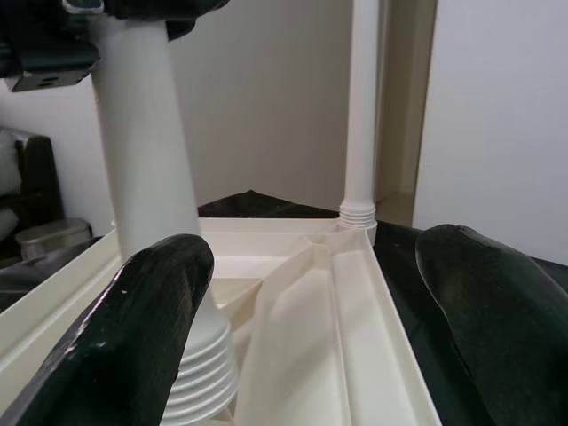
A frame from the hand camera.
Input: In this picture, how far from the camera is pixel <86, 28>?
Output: 5.0 inches
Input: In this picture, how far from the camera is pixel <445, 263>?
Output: 3.5 inches
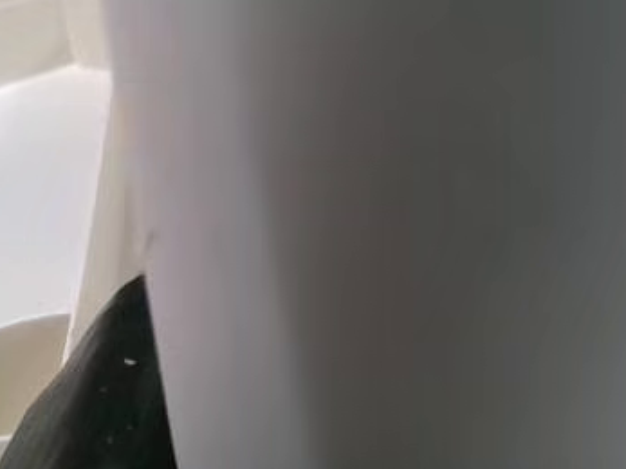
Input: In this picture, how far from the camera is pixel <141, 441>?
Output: 2.4 inches
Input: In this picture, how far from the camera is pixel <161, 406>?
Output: 2.5 inches
